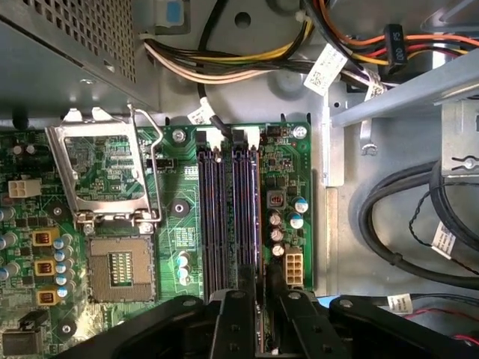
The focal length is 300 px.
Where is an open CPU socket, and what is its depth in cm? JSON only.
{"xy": [120, 265], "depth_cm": 18.2}
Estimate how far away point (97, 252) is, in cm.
18.0
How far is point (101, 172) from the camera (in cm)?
17.9
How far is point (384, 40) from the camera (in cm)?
15.3
